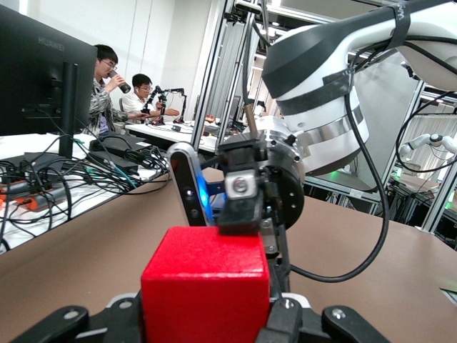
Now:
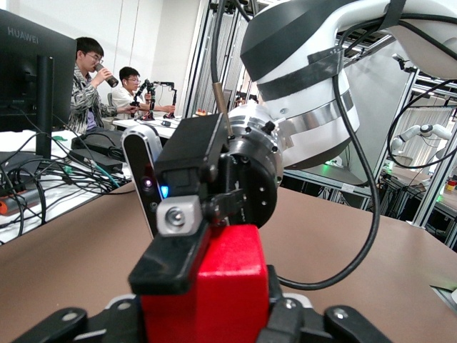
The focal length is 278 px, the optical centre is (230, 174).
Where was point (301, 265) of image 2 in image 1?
[312, 265]
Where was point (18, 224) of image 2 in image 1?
[47, 219]
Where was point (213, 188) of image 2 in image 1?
moved
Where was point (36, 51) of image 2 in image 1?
[62, 58]
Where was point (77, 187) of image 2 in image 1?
[97, 187]
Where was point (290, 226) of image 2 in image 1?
[301, 229]
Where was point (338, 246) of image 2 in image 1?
[348, 248]
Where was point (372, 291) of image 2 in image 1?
[382, 291]
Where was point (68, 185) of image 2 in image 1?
[88, 185]
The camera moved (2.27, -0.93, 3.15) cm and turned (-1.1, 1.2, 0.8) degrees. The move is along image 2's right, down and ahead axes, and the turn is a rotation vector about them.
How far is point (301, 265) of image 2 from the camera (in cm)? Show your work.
Match in image 1: (312, 265)
Lens distortion: small
With the camera's turn undone = (312, 265) rotated by (1.1, -1.2, -0.8) degrees = (306, 258)
Shift in y = 258 − 265 = -7 px, too small to triangulate
Estimated depth ≈ 68.3 cm
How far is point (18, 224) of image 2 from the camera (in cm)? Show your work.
Match in image 1: (47, 219)
Lens distortion: small
With the camera's turn undone = (47, 219) rotated by (1.1, -1.2, -0.8) degrees = (40, 217)
Shift in x = 40 − 18 = 22 px
Pixels from centre = 40 − 230 = -190 px
Depth = (focal length × move right − pixels from centre × move ahead) ÷ shift = (278 × 2.27 − (-190) × 3.15) ÷ 22 = (631.06 − (-598.5)) ÷ 22 = 1229.56 ÷ 22 = 55.9 cm
